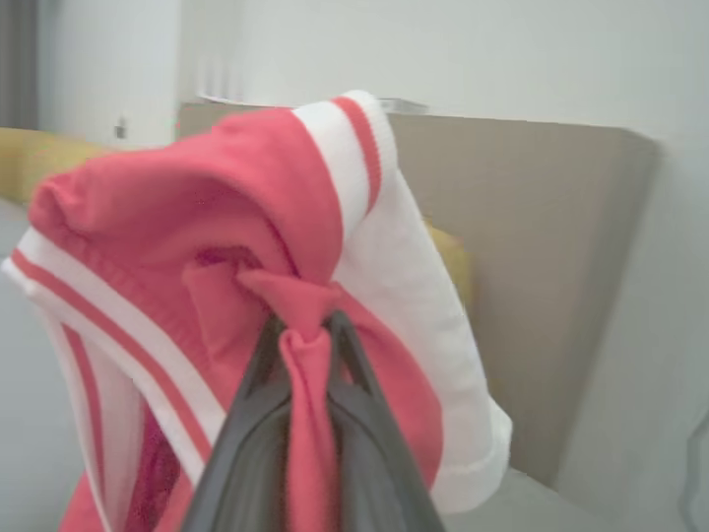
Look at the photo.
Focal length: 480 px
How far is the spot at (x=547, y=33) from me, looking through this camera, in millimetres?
The depth is 1054 millimetres.
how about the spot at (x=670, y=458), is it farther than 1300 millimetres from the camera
no
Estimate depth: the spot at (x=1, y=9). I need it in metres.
It's about 2.770 metres away.
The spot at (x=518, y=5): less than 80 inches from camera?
yes
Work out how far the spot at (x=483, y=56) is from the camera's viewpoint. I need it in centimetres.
115.7 centimetres, roughly.
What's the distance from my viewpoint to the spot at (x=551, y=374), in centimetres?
It's about 91.9 centimetres away.
